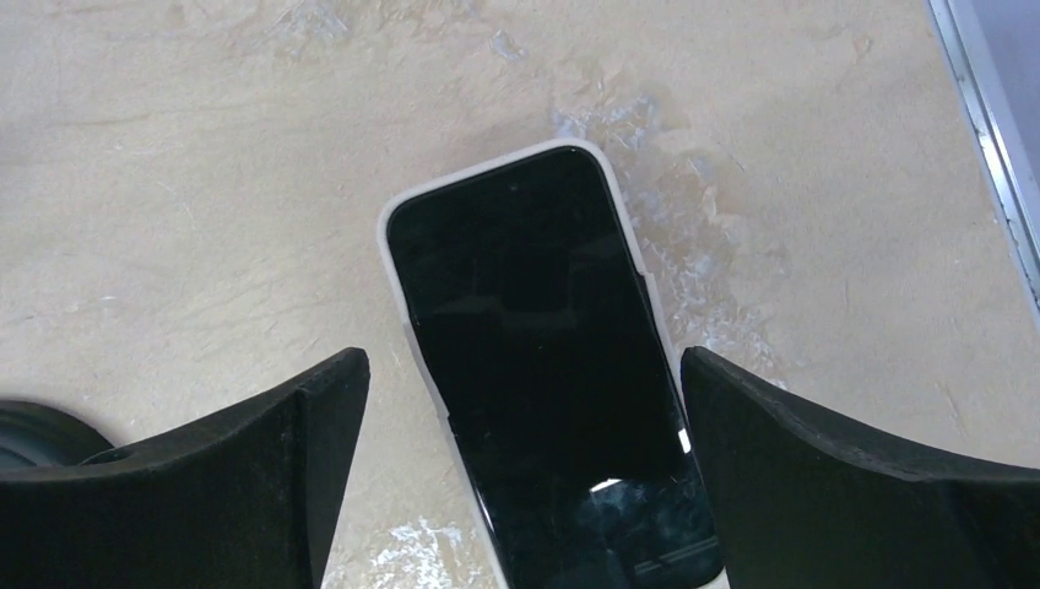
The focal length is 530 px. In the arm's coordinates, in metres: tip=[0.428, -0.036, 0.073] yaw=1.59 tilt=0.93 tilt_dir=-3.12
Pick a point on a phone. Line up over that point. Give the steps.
Phone: at (521, 281)
Spot straight below the gripper: (525, 353)
Offset right in the image: about -0.002 m
Offset up in the image: about 0.022 m
Image right, in the arm's axes = (cos(yaw), sin(yaw)) = (cos(1.59), sin(1.59)) = (-0.019, 1.000)
Image up, in the arm's axes = (-sin(yaw), cos(yaw)) = (-1.000, -0.019)
Move = offset right * image right + offset up * image up = -0.002 * (-0.019, 1.000) + 0.022 * (-1.000, -0.019) = (-0.022, -0.002) m
New position = tip + move = (0.428, -0.036) + (-0.022, -0.002) = (0.406, -0.038) m
Distance to move = sqrt((-0.022)^2 + (-0.002)^2) = 0.022 m
Already lined up (within 0.02 m)? 0.022 >= 0.02, so no
